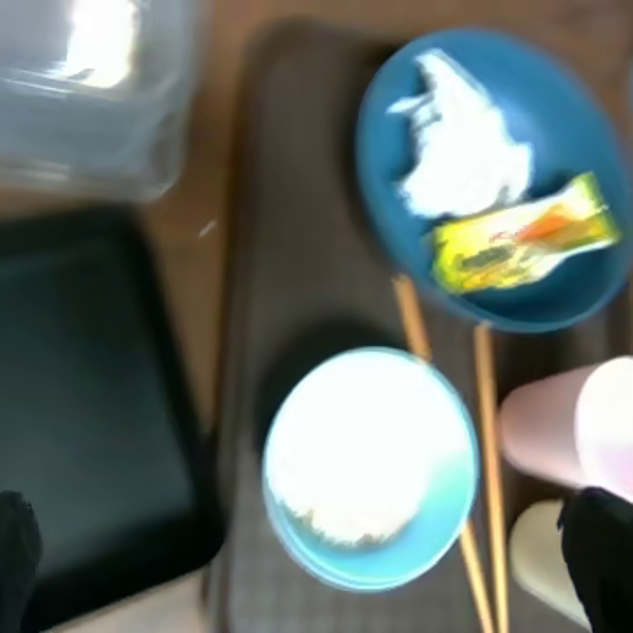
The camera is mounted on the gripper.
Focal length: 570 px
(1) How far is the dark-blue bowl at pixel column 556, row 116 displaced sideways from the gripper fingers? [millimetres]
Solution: right: 180 millimetres
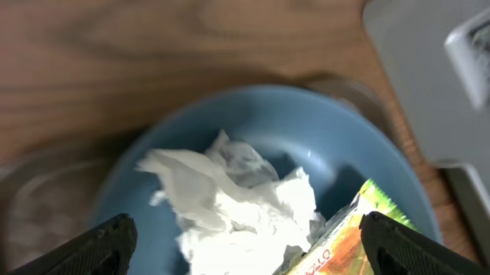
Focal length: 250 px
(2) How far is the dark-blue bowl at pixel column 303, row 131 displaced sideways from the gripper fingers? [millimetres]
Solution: right: 40 millimetres
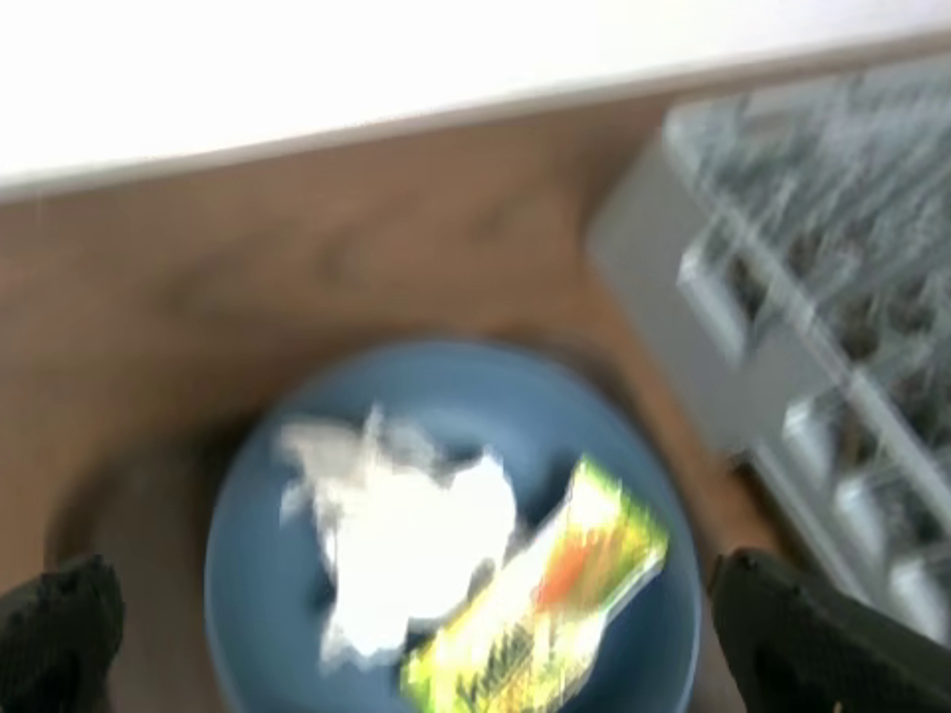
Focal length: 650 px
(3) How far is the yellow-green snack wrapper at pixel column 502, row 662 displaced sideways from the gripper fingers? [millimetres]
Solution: right: 38 millimetres
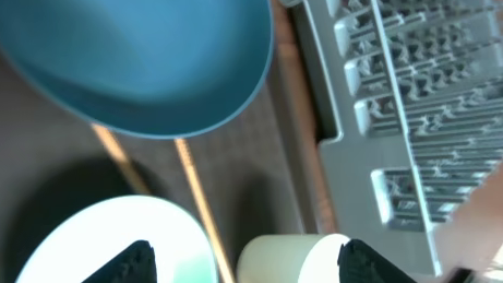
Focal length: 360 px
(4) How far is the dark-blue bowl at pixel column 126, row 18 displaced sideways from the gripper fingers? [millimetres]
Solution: left: 90 millimetres
